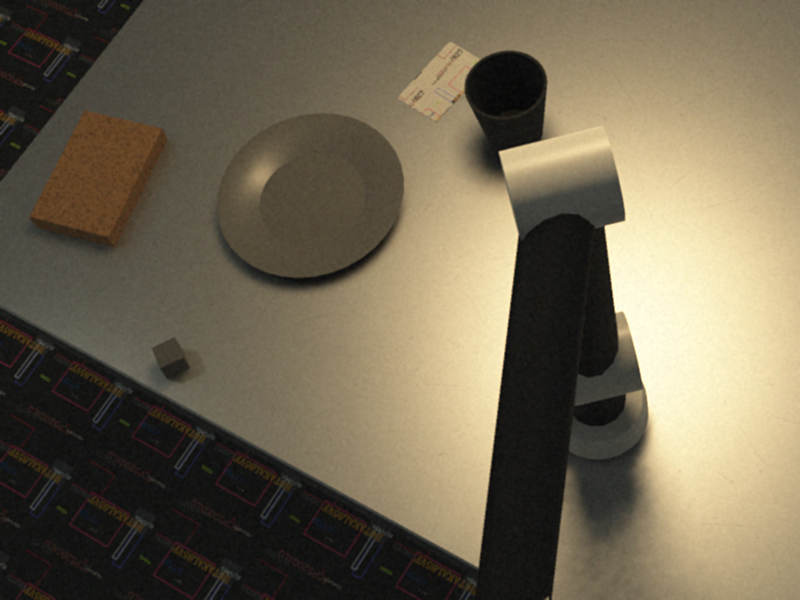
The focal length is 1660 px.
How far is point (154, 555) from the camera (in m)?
2.431
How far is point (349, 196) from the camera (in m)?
1.665
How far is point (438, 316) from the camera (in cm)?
158.9
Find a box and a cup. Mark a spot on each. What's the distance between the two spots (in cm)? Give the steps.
Box: pixel (99, 178), depth ≈ 170.5 cm
Cup: pixel (507, 96), depth ≈ 166.5 cm
Difference across the image ≈ 42.5 cm
Depth difference = 170.5 − 166.5 = 4.0 cm
Distance = √(difference across the image² + depth difference²) = √(42.5² + 4.0²) = 42.7 cm
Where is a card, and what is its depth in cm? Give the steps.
Location: (440, 82)
Edges: (417, 109), (468, 53)
Apparent span = √((468 − 417)² + (109 − 53)²) = 76 px
Real span ≈ 8.3 cm
Depth = focal length × real span ÷ apparent span = 1660 × 8.3 ÷ 76 = 181.3 cm
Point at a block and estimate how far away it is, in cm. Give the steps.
Location: (170, 358)
Edges: (163, 342), (178, 373)
Apparent span = √((178 − 163)² + (373 − 342)²) = 34 px
Real span ≈ 3.4 cm
Depth = focal length × real span ÷ apparent span = 1660 × 3.4 ÷ 34 = 166.0 cm
